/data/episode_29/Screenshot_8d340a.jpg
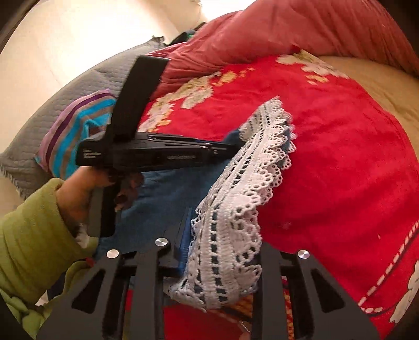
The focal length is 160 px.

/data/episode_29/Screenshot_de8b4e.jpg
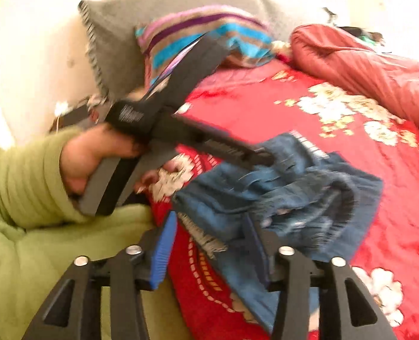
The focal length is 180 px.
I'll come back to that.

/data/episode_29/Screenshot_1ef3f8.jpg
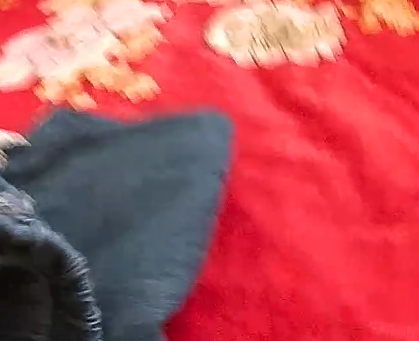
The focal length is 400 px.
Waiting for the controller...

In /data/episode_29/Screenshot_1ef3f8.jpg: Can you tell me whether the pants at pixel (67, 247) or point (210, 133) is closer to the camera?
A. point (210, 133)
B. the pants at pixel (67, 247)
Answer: B. the pants at pixel (67, 247)
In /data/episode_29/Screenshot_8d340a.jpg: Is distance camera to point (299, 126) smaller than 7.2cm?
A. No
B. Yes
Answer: A. No
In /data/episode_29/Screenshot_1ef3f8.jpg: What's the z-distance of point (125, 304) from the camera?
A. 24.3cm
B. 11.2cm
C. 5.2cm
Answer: B. 11.2cm
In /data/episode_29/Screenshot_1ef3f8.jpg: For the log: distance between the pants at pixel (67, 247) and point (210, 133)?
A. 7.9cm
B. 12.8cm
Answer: A. 7.9cm
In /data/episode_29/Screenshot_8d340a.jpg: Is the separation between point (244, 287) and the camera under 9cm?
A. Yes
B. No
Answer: A. Yes
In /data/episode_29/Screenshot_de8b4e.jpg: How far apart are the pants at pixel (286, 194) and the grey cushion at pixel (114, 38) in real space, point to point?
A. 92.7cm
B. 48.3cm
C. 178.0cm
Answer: A. 92.7cm
